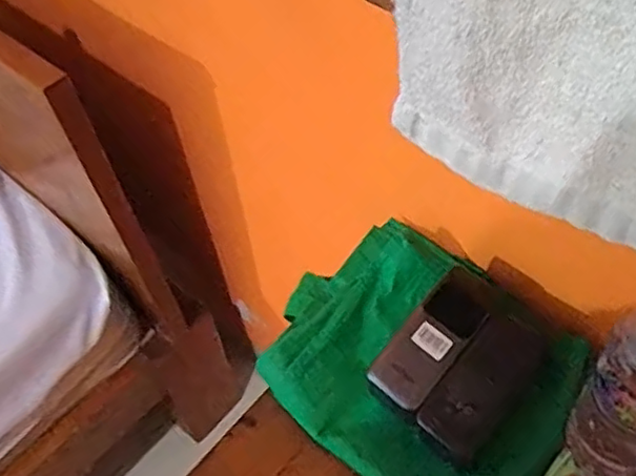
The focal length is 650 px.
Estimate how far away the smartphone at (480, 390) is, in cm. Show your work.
Opposite edges: (530, 325), (438, 443)
Actual size across the view ~ 12.3 cm
Size in the image = sqrt((530 - 438)**2 + (443 - 325)**2) = 150 px
Distance from the camera = focal length * actual size / size in the image = 650 * 12.3 / 150 = 53.3 cm
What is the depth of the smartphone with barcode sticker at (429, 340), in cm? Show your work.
Opposite edges: (478, 277), (385, 396)
Actual size across the view ~ 12.9 cm
Size in the image = sqrt((478 - 385)**2 + (396 - 277)**2) = 151 px
Distance from the camera = focal length * actual size / size in the image = 650 * 12.9 / 151 = 55.5 cm
